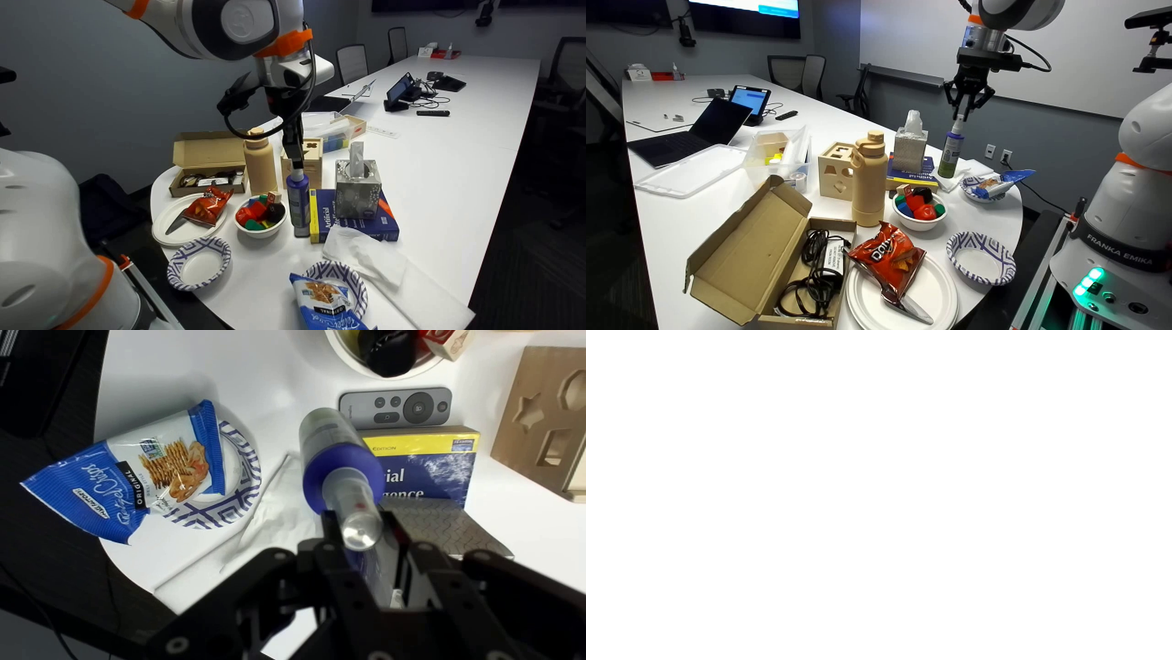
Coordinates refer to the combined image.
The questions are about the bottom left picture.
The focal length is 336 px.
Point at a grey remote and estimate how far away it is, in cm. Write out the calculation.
Location: (366, 412)
Opposite edges: (394, 390), (396, 427)
Size in the image = sqrt((396 - 394)^2 + (427 - 390)^2) = 37 px
Physical size ≈ 4.5 cm
Distance from the camera = focal length * physical size / size in the image = 336 * 4.5 / 37 = 40.9 cm
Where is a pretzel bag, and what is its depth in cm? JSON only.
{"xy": [151, 472], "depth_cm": 37.1}
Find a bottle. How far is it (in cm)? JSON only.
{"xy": [341, 456], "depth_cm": 19.8}
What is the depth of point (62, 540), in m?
1.398
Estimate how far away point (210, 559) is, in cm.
49.8
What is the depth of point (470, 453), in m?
0.402
